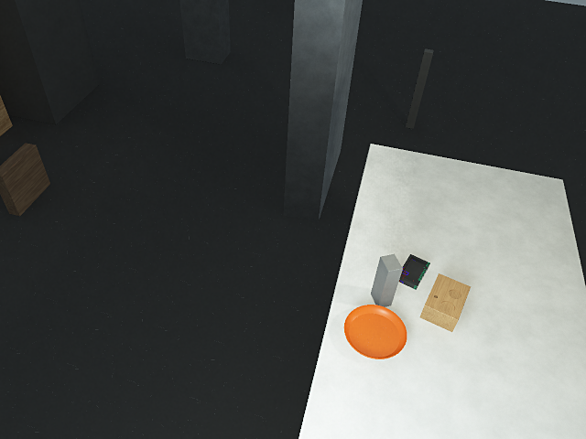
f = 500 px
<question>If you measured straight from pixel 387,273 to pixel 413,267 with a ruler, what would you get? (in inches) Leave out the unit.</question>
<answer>7.0</answer>
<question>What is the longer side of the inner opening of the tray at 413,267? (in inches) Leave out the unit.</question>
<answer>2.6</answer>
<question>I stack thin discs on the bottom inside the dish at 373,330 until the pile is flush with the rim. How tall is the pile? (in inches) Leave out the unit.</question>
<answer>0.5</answer>
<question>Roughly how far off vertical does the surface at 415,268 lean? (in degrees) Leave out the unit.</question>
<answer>90</answer>
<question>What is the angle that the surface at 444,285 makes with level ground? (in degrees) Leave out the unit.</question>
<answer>0</answer>
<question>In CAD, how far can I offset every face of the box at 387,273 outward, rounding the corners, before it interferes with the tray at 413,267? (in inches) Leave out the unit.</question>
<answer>1.7</answer>
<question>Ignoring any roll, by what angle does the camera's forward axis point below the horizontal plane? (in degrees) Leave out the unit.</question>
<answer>44</answer>
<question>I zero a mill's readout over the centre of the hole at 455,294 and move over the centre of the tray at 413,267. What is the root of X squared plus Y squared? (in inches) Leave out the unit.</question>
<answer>4.1</answer>
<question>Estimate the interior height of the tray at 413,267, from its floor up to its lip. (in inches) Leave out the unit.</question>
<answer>0.3</answer>
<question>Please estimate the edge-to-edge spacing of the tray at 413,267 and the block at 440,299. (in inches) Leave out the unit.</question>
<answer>1.1</answer>
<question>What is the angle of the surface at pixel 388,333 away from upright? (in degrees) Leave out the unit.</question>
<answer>90</answer>
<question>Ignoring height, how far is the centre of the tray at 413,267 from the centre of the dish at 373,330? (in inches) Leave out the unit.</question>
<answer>7.4</answer>
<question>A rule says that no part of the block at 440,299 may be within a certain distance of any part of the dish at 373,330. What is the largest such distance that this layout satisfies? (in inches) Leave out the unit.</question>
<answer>1.9</answer>
